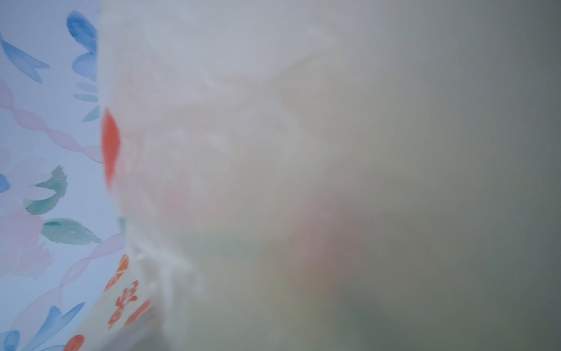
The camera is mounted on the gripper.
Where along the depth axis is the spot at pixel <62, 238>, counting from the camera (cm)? 37.1 cm
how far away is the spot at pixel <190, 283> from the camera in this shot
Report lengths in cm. 11.2 cm
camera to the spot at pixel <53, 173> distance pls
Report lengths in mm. 351 mm
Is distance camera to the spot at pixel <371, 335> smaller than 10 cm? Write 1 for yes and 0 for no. 1
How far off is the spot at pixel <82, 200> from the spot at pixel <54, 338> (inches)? 10.7 in
